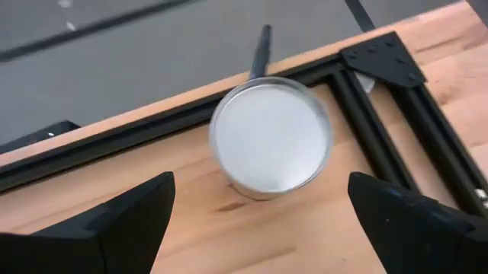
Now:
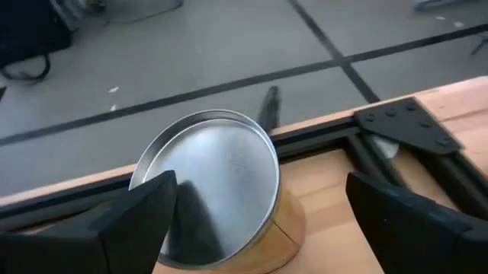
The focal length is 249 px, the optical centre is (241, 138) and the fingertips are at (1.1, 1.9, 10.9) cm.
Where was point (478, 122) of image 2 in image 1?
[445, 52]
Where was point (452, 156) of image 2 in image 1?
[417, 88]
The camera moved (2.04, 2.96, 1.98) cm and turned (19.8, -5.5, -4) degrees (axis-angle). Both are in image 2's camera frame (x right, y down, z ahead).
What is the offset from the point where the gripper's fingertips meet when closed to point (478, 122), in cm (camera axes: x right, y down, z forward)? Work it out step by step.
In image 1: (445, 52)
Lens distortion: small
With the camera's turn undone = (445, 52) rotated by (-19.8, 5.5, 4) degrees = (480, 153)
Parallax in y = 153 - 122 = 31 px
Pixels from centre = 153 - 138 = 15 px
Depth = (focal length × move down - pixels from centre × move ahead) / parallax = (249 × 2.96 - 15 × 1.98) / 31 = (737.04 - 29.7) / 31 = 707.34 / 31 = 22.8 cm
Right of the camera ≈ 21.9 cm
Down from the camera ≈ -1.5 cm
Offset = (right, down, depth) - fingertips = (21.9, -1.5, 22.8) - (1.1, 1.9, 10.9) = (20.8, -3.4, 11.9) cm
Between the fingers? no
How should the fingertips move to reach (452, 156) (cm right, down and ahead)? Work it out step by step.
In image 1: (417, 88)
Lens distortion: small
With the camera's turn undone = (417, 88) rotated by (-19.8, 5.5, 4) degrees = (456, 189)
Parallax in y = 189 - 156 = 33 px
Pixels from centre = 189 - 138 = 51 px
Depth = (focal length × move down - pixels from centre × move ahead) / parallax = (249 × 2.96 - 51 × 1.98) / 33 = (737.04 - 100.98) / 33 = 636.06 / 33 = 19.3 cm
Right of the camera ≈ 16.6 cm
Down from the camera ≈ 1.4 cm
Offset = (right, down, depth) - fingertips = (16.6, 1.4, 19.3) - (1.1, 1.9, 10.9) = (15.5, -0.5, 8.4) cm
Between the fingers? no
